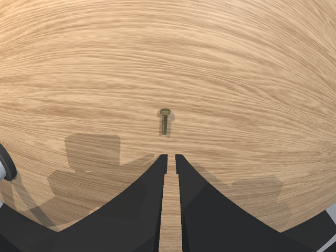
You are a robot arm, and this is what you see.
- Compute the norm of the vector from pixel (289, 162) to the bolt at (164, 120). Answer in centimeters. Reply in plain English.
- Going straight from pixel (289, 162) to the bolt at (164, 120) covers 21.9 cm.
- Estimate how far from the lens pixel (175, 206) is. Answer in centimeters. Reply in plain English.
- In camera coordinates, pixel (175, 206) has a depth of 20.7 cm.
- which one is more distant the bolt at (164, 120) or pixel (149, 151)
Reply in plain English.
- Between pixel (149, 151) and the bolt at (164, 120), the one that lies farther from the camera is pixel (149, 151).
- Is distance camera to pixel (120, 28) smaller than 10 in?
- yes
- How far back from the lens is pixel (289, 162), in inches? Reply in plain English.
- Measured from the camera, pixel (289, 162) is 7.3 in away.
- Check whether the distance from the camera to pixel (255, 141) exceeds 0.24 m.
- no
